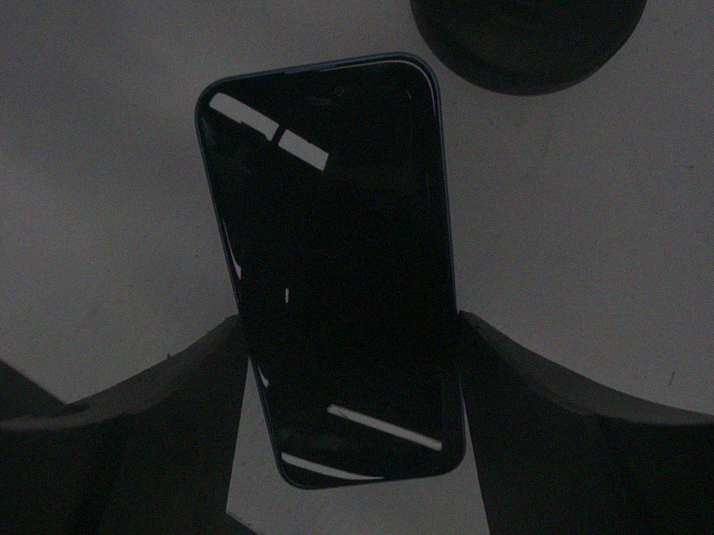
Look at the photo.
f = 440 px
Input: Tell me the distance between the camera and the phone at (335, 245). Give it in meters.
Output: 0.141 m
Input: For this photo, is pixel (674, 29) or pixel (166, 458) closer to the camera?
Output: Pixel (166, 458)
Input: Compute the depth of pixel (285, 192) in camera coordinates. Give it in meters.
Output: 0.137 m
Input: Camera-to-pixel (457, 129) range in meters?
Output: 0.215 m
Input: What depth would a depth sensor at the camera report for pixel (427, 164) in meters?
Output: 0.135 m
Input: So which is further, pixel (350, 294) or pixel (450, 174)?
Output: Pixel (450, 174)
